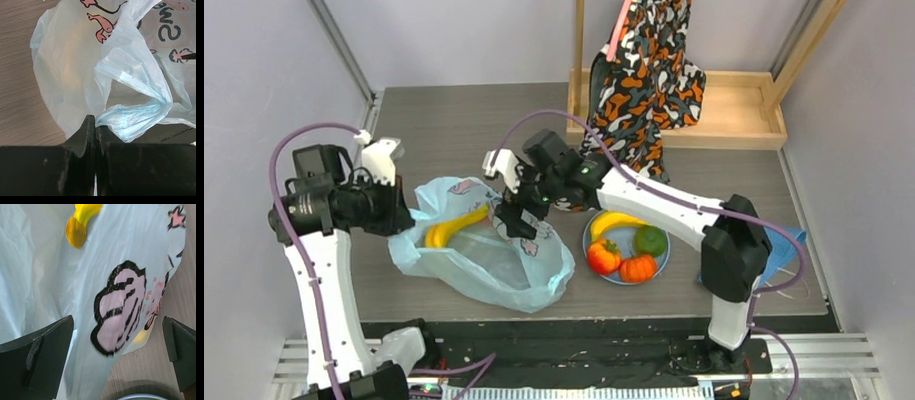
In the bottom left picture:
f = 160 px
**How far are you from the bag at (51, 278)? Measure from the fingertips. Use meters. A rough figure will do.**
0.21

